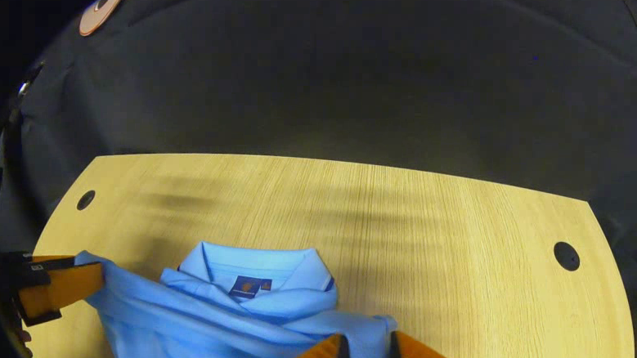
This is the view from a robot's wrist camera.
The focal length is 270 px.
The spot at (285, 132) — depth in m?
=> 0.385 m.
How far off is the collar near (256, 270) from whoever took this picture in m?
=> 0.258 m.
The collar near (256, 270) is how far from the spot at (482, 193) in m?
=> 0.348 m.
